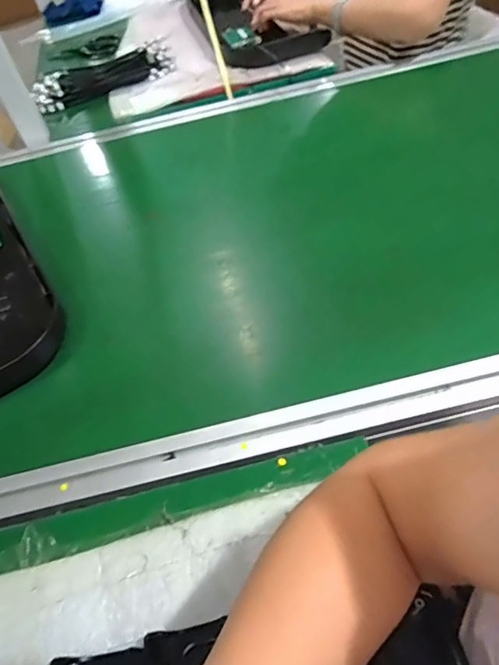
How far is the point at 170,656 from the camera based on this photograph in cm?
32.6

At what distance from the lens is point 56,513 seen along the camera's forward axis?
42.1 cm

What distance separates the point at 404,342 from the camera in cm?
60.8

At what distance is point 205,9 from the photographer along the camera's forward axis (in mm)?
819

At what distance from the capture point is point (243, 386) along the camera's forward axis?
0.625 metres

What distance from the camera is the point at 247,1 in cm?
99.1

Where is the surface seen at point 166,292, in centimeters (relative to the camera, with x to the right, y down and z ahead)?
(-11.2, -5.4, 63.1)

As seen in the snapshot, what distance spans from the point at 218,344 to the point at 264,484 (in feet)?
0.863

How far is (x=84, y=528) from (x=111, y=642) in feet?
0.310

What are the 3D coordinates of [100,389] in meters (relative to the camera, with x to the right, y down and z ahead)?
(-0.178, 0.068, 0.564)

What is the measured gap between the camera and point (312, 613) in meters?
0.218

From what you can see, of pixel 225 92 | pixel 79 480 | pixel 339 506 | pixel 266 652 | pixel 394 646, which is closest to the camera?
pixel 266 652

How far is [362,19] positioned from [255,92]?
231mm

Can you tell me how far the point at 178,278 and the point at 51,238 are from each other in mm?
198

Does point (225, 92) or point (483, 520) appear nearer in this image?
point (483, 520)

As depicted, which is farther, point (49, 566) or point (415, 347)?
point (415, 347)

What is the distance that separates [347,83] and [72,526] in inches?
32.61

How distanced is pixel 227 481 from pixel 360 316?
0.306 m

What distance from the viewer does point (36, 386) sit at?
52.5 cm

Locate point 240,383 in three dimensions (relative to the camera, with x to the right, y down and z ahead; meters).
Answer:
(-0.012, 0.068, 0.627)

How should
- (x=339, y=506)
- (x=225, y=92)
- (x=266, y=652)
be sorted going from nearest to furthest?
(x=266, y=652) < (x=339, y=506) < (x=225, y=92)

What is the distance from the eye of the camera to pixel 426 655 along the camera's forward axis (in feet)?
1.027

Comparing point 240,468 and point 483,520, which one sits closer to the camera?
point 483,520
